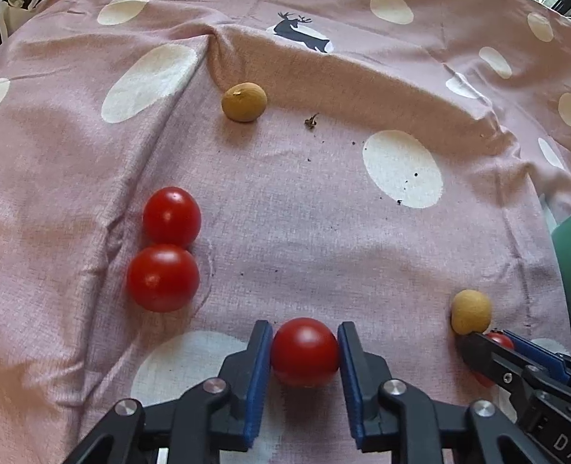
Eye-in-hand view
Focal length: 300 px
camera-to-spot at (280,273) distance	5.6 inches
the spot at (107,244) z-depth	4.0 inches
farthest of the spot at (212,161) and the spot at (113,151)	the spot at (212,161)
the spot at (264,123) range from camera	7.3 inches
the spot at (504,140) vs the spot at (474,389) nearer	the spot at (474,389)
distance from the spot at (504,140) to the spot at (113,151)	11.7 inches
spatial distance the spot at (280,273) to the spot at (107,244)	3.2 inches
